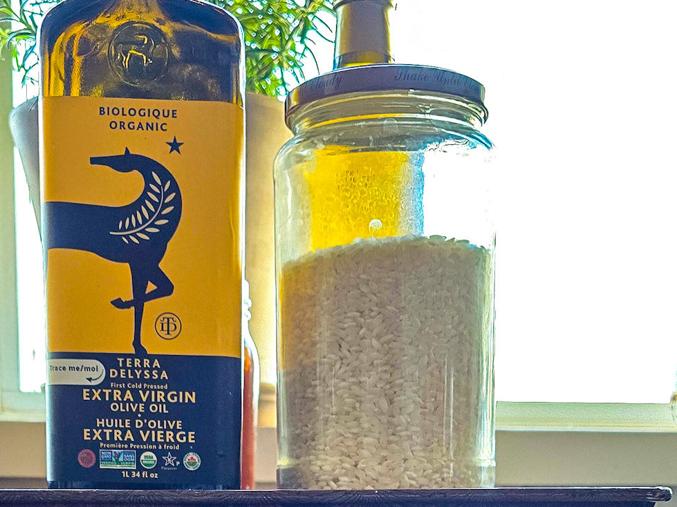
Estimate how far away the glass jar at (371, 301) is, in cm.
49.6
